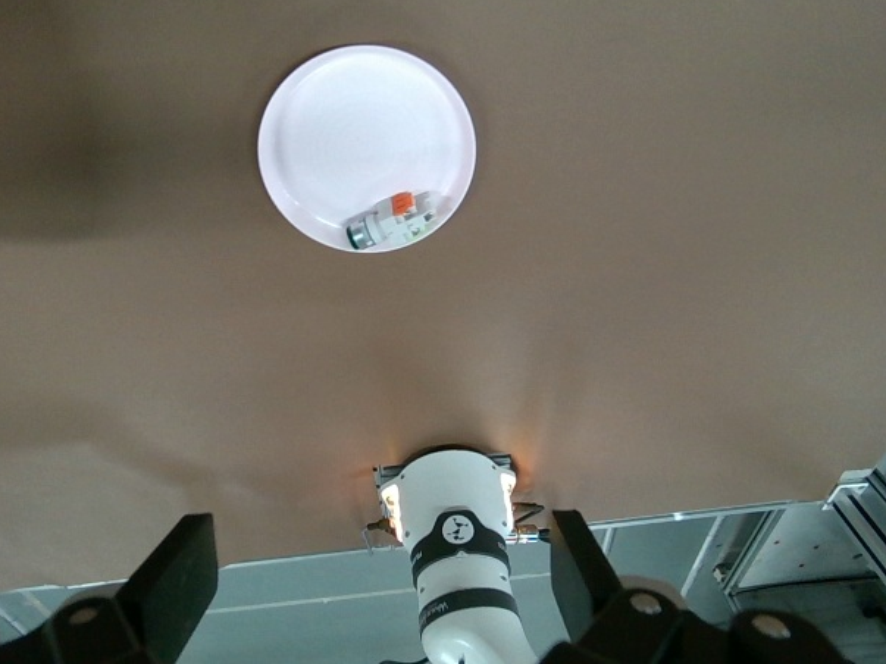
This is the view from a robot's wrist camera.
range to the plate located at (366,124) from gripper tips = 38.8cm
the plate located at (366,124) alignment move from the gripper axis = left 3.2cm / up 18.2cm
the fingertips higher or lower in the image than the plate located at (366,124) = lower
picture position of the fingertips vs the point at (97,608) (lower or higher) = higher
